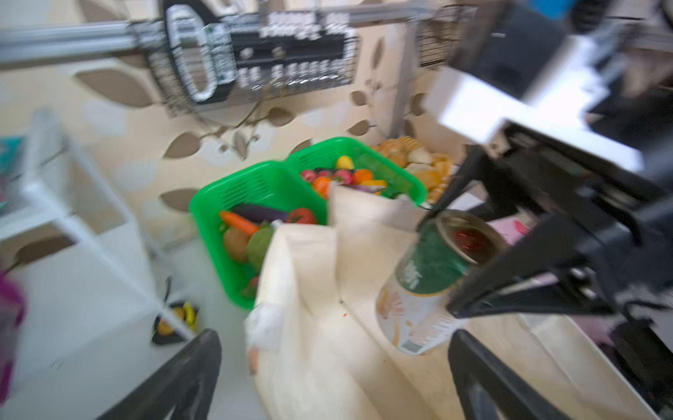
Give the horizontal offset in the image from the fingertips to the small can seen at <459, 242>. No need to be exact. 8 centimetres to the right
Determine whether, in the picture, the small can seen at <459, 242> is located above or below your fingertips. Above
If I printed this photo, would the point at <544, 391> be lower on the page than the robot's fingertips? Yes
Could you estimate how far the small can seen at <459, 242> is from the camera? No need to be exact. About 16 centimetres
